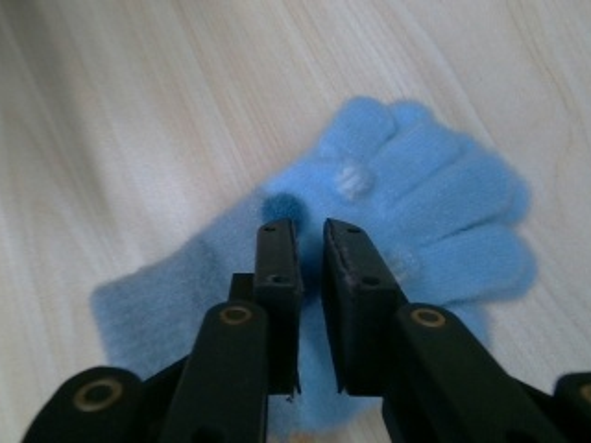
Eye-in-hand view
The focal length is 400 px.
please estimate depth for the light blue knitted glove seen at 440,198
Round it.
0.11 m.
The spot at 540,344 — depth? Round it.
0.14 m.
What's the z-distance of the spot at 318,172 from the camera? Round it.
0.10 m.
